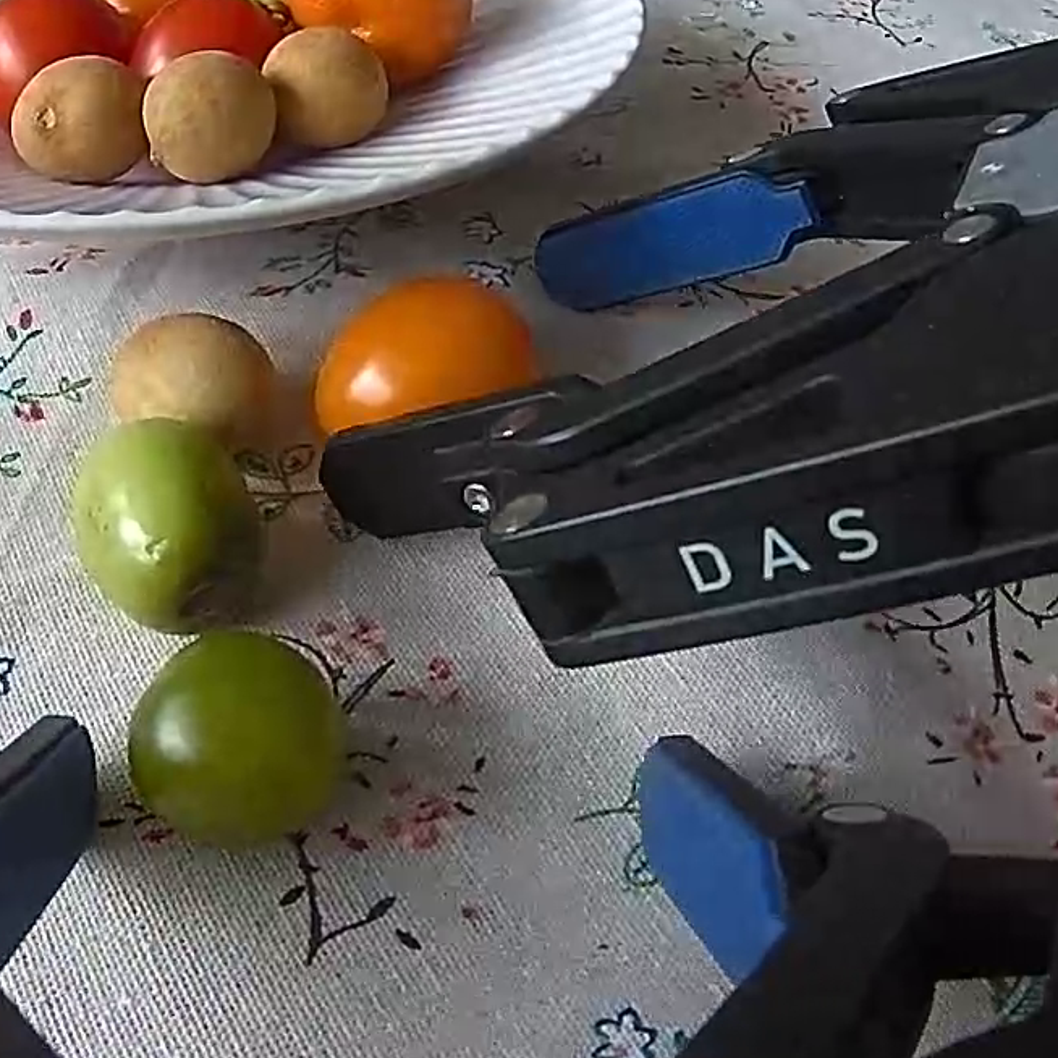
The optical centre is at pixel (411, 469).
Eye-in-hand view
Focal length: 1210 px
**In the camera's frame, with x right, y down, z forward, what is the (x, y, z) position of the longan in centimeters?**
[-2.8, -1.6, 18.9]

